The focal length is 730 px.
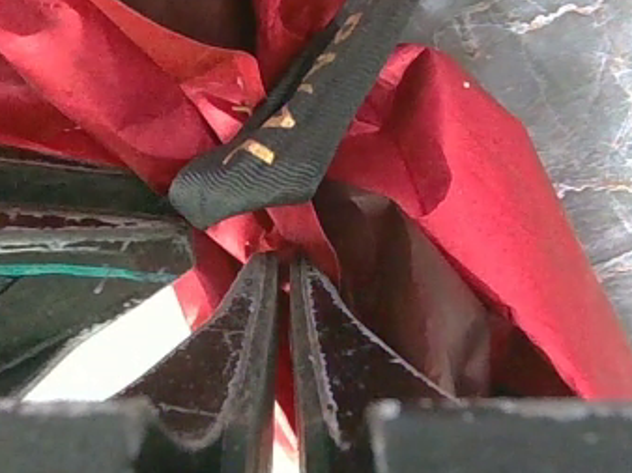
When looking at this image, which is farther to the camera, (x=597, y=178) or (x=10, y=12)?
(x=597, y=178)

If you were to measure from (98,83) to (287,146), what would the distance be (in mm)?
38

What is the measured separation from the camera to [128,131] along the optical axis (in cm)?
13.6

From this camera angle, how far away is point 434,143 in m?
0.136

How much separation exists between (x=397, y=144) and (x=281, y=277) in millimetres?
37

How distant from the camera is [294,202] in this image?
126mm

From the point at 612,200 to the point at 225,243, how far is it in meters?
0.083

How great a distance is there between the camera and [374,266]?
134 mm

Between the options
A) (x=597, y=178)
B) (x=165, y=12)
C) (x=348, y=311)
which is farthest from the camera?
(x=597, y=178)

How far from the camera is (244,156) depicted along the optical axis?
126 mm

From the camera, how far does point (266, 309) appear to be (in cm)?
11.2

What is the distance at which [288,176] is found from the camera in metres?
0.123

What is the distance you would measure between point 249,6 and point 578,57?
69mm

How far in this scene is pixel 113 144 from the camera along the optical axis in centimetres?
13.8

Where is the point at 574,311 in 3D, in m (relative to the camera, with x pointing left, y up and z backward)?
(-0.047, -0.013, -0.135)

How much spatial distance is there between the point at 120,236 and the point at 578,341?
0.084 meters

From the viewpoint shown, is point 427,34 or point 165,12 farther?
point 427,34

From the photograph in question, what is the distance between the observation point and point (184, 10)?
0.451 feet

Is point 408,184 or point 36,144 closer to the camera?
point 408,184

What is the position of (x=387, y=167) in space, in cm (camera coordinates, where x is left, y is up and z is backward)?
(-1.4, 1.4, -14.3)

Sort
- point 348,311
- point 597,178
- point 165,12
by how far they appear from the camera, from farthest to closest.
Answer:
point 597,178
point 165,12
point 348,311

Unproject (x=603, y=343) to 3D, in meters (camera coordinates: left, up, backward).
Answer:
(-0.053, -0.019, -0.138)

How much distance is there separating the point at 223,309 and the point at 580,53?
0.092m
